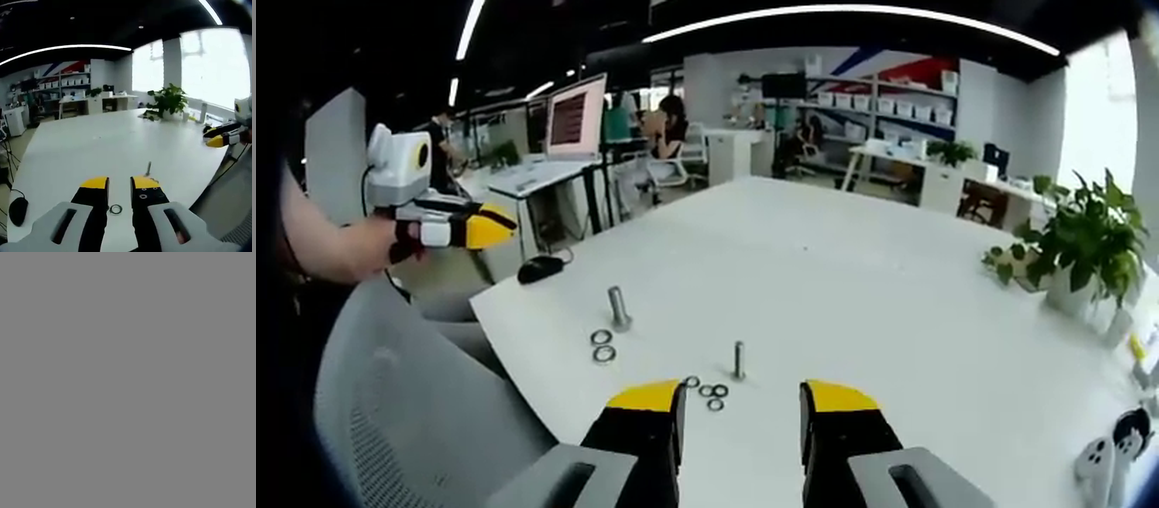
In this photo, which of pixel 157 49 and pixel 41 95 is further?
pixel 41 95

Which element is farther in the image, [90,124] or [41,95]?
[41,95]

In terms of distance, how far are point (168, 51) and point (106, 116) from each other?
8.558 ft

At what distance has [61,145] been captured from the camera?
1.783ft

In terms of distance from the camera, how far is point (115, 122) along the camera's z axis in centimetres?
94.3

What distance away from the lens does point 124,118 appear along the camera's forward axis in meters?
1.085

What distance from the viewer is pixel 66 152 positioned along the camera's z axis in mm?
489

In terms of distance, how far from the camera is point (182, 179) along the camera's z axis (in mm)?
344

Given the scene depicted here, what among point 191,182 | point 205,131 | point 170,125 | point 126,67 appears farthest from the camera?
point 126,67

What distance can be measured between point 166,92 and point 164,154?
69.8 cm

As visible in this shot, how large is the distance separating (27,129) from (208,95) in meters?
5.247

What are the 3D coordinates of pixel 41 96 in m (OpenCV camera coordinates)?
(-3.361, -1.238, 3.422)

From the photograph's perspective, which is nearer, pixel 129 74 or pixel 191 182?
pixel 191 182

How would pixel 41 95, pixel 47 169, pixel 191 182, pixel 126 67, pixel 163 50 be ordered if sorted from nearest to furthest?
pixel 191 182 < pixel 47 169 < pixel 163 50 < pixel 41 95 < pixel 126 67

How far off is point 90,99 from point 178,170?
9.317 ft

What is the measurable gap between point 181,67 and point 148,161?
103.79 inches

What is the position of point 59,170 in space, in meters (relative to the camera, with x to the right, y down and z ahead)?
(-0.267, 0.179, 0.365)

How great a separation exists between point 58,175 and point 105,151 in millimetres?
256

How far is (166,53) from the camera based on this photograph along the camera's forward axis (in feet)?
7.924

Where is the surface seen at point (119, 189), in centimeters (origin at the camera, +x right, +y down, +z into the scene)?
(-1.7, 20.3, 31.5)

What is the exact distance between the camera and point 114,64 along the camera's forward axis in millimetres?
5125

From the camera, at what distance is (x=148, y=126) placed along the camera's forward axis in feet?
2.925

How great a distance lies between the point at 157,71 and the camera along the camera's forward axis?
10.028ft
